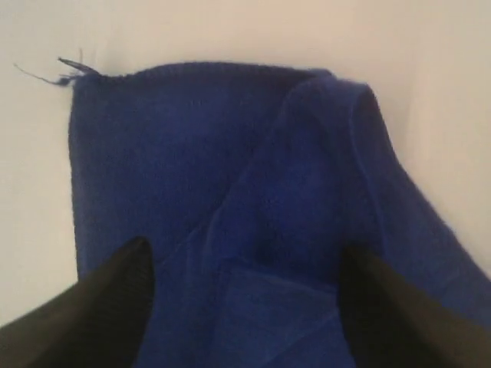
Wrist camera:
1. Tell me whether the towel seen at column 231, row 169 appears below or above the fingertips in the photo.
above
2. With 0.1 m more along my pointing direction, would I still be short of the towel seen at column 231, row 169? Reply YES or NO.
NO
